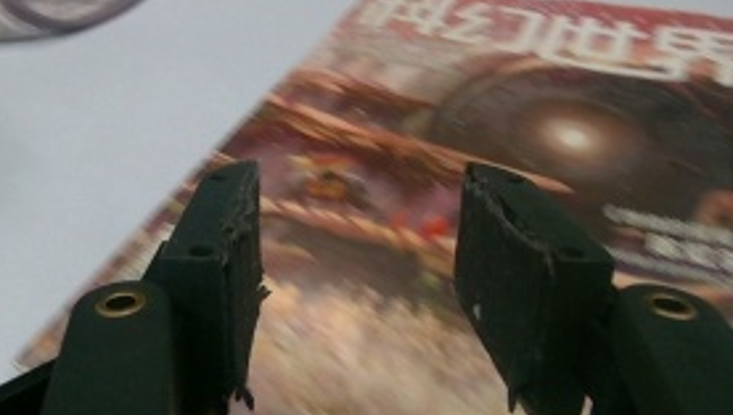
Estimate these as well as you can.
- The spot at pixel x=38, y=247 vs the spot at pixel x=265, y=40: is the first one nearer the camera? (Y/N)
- Y.
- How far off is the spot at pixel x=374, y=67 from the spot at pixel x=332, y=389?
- Best guess: 15.5 cm.
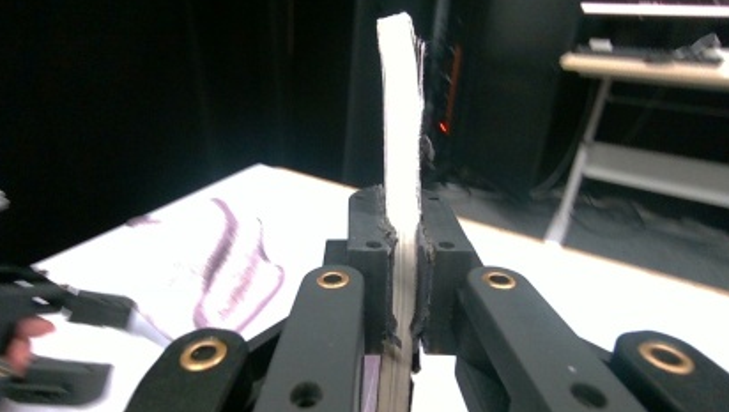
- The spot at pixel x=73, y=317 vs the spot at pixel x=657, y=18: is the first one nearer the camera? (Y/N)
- Y.
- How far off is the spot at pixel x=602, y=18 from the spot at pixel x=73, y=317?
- Best guess: 185.9 cm.
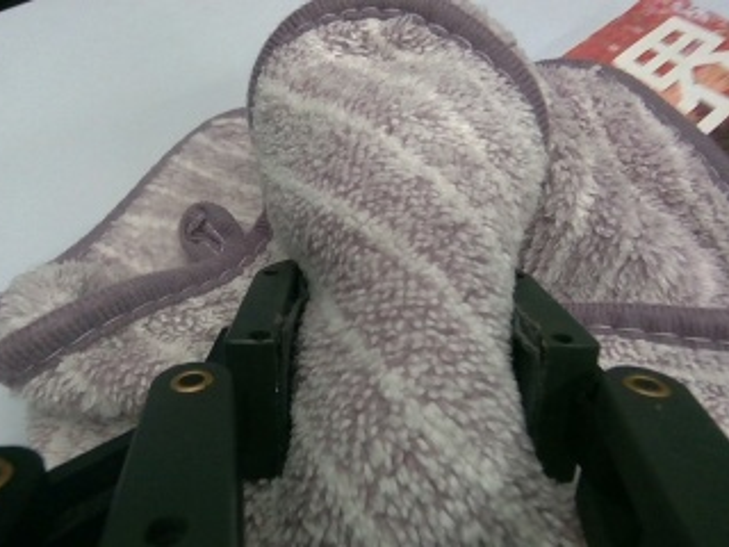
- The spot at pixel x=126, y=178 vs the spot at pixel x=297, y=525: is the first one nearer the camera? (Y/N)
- N.
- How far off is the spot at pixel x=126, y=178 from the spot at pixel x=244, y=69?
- Best guess: 6.7 cm.
